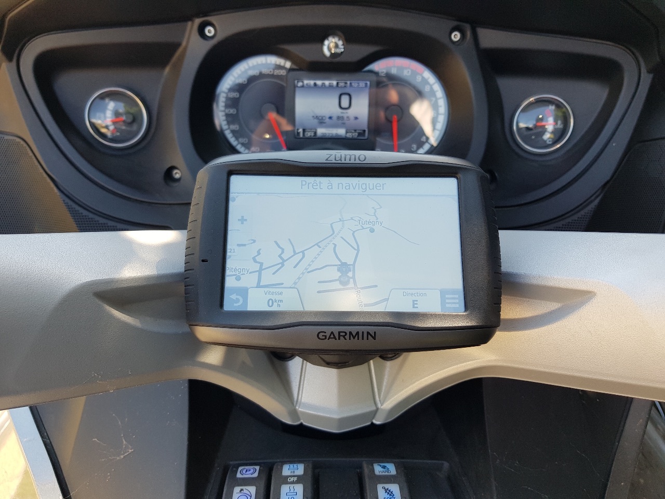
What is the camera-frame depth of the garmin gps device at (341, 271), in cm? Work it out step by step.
Edges: (184, 257), (499, 257)
True size parallel to the image plane ≈ 15.5 cm
Size in the image = 499 − 184 = 315 px
Focal length ≈ 500 px
Distance from the camera = focal length × true size / size in the image = 500 × 15.5 / 315 = 24.6 cm
